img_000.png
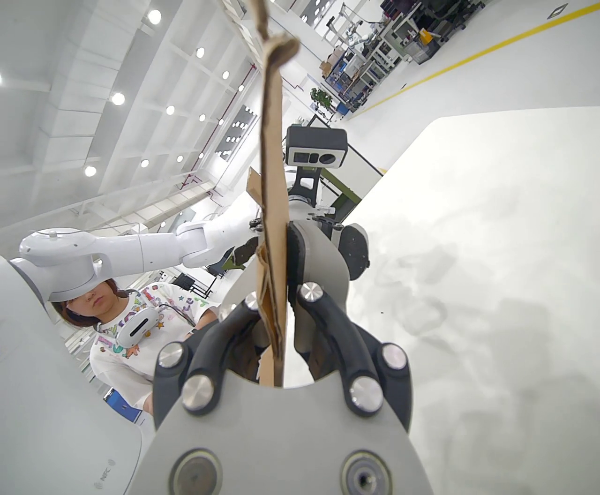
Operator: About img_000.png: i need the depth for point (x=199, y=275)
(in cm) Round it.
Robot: The camera is 432 cm from point (x=199, y=275).
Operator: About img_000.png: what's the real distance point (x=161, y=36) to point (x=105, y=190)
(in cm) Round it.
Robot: 309 cm
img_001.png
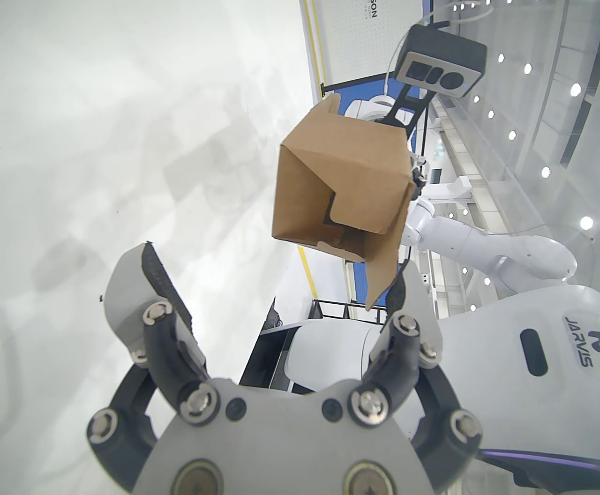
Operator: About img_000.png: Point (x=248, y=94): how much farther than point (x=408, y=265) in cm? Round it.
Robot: 510 cm farther.
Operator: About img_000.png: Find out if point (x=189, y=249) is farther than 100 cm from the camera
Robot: no
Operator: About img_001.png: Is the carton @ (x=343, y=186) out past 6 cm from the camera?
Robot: yes
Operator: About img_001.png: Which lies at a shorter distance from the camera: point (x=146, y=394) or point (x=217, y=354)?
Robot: That's point (x=146, y=394).
